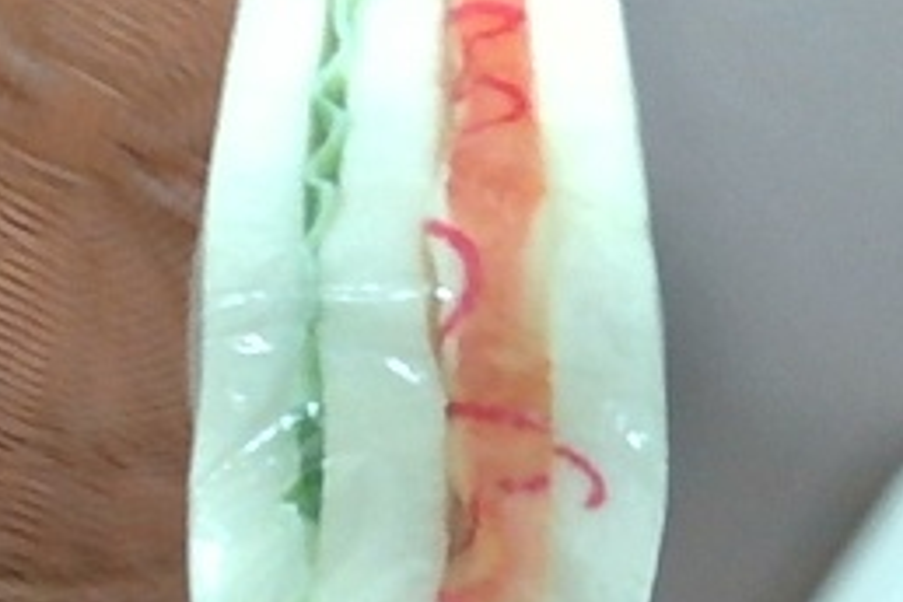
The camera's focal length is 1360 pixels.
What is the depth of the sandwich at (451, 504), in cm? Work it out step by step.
True size ≈ 4.7 cm
Endpoints: (190, 504), (663, 504)
Size in pixels = 663 - 190 = 473 px
Distance = focal length · true size / size in pixels = 1360 · 4.7 / 473 = 13.5 cm
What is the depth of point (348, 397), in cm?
13.5
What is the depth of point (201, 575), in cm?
13.1
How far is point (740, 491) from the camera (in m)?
0.445
